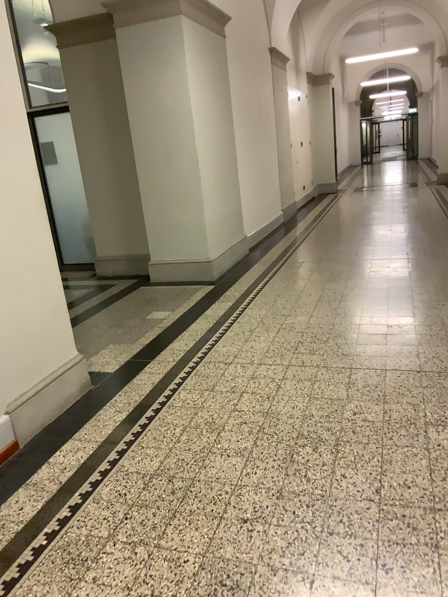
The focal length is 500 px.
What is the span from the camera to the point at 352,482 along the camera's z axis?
2.09 metres

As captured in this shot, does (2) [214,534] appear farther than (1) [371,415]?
No

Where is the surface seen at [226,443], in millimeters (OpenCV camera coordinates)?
(17, 755, 2477)

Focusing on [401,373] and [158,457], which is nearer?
[158,457]

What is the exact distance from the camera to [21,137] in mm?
2721

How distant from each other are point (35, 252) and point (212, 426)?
1.40 metres

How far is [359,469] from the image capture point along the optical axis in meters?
2.17

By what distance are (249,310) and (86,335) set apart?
1.42m

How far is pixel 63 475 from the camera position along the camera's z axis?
7.70ft

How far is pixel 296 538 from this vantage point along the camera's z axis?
1838 millimetres

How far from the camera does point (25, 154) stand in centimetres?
273

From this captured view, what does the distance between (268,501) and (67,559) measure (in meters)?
0.80

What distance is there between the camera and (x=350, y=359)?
3.26 m

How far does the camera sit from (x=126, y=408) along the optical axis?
2930 mm

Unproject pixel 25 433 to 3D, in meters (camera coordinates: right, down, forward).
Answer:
(-1.07, 0.77, 2.69)

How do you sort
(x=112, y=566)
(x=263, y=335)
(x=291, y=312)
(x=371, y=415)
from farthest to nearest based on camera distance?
(x=291, y=312) → (x=263, y=335) → (x=371, y=415) → (x=112, y=566)

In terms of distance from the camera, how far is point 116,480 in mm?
2271

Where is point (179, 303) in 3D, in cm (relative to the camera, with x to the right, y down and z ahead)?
(-42, 11, 486)

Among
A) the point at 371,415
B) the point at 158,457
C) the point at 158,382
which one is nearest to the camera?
the point at 158,457

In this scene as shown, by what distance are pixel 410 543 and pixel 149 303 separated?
3.60 meters

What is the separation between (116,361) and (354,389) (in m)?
1.71

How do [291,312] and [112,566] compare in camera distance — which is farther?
[291,312]

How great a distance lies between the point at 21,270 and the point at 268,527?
1.84 meters
